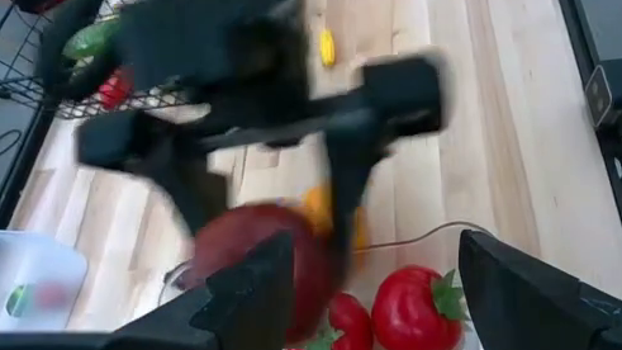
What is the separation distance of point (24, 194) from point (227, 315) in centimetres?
67.1

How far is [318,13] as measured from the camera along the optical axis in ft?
1.825

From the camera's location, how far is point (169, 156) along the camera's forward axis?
0.704ft

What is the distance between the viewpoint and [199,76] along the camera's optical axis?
0.153 m

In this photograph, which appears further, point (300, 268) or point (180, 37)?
point (300, 268)

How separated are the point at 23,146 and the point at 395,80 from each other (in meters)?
0.649

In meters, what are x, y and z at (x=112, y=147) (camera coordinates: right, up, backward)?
(-0.100, 0.014, -0.214)

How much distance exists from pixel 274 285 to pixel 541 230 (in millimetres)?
323

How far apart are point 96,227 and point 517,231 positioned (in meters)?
0.482

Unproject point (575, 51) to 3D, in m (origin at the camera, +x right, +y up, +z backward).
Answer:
(0.269, 0.125, -0.395)

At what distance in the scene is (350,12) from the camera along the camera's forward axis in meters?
0.536

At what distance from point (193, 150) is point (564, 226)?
30.1 centimetres

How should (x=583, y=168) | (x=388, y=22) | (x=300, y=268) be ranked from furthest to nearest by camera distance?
(x=388, y=22) > (x=583, y=168) > (x=300, y=268)

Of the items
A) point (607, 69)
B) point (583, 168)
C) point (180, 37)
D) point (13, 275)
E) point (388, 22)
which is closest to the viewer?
point (180, 37)

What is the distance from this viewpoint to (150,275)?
46.6 centimetres

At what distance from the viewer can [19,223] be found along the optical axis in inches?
23.02

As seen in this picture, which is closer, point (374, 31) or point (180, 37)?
point (180, 37)

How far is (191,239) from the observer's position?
22.2 centimetres

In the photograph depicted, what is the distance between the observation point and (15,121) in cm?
234.3

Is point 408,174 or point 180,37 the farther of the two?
point 408,174

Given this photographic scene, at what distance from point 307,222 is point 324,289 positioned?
1.30 inches

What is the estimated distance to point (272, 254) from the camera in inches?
3.56

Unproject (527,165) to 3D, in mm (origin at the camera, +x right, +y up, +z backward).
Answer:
(200, 9, -364)
